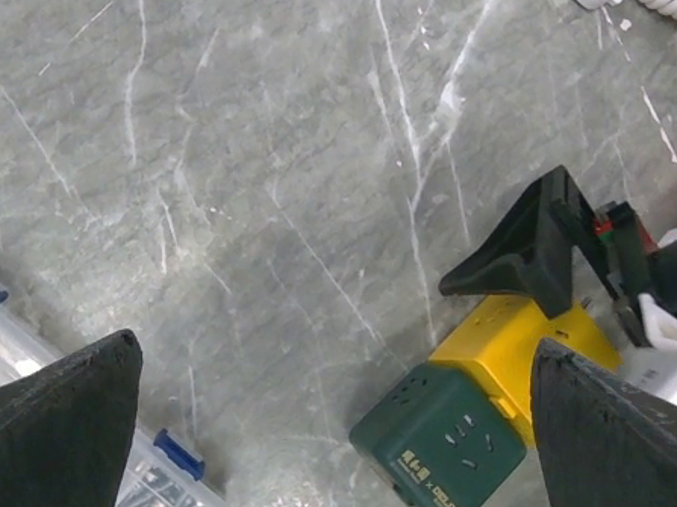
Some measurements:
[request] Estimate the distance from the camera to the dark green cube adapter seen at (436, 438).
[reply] Depth: 29.4 centimetres.
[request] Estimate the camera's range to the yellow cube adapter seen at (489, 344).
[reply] 29.5 centimetres or so.
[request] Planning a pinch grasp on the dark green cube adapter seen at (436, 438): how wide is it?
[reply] 6.6 centimetres, roughly.
